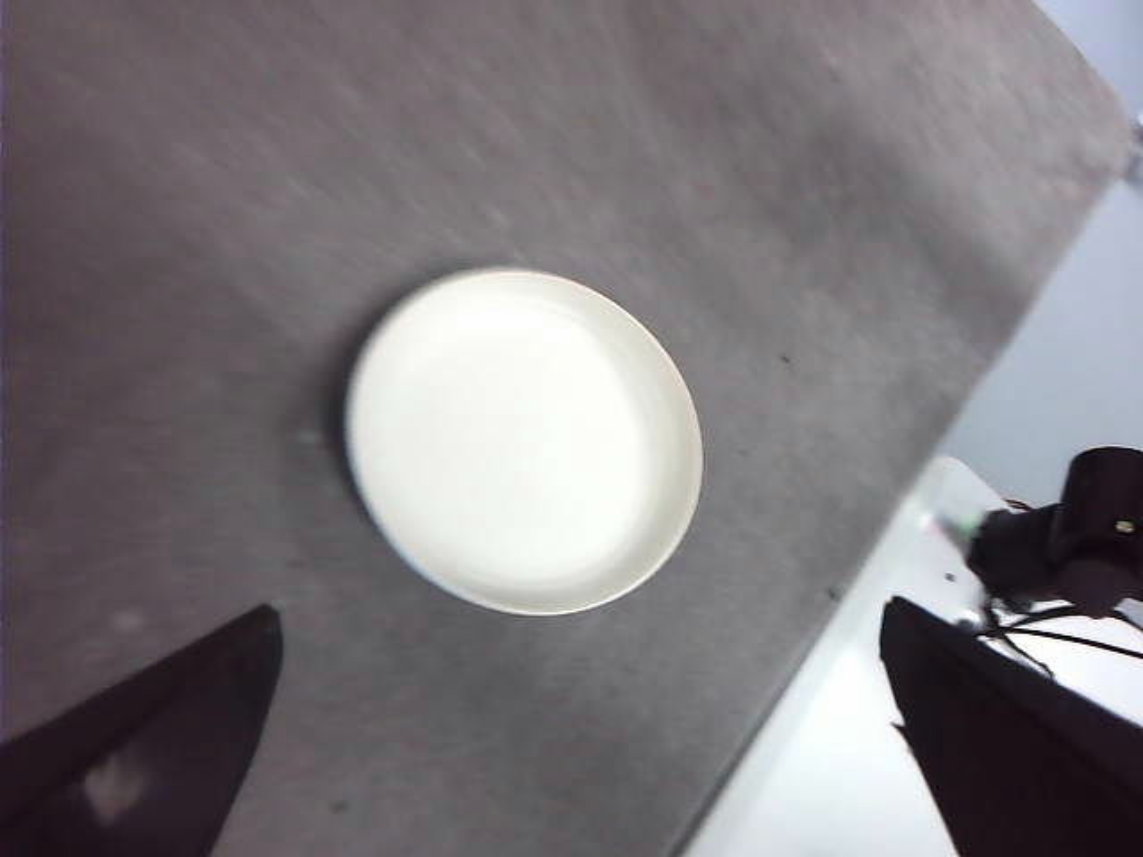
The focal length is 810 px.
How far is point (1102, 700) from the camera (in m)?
0.57
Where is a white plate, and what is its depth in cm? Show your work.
Pixel: (522, 420)
Endpoints: (347, 441), (700, 441)
Size in pixels = 700 - 347 = 353 px
Actual size ~ 21.1 cm
Distance = focal length * actual size / size in pixels = 810 * 21.1 / 353 = 48.4 cm
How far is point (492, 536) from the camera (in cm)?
45.7
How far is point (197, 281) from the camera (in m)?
0.45
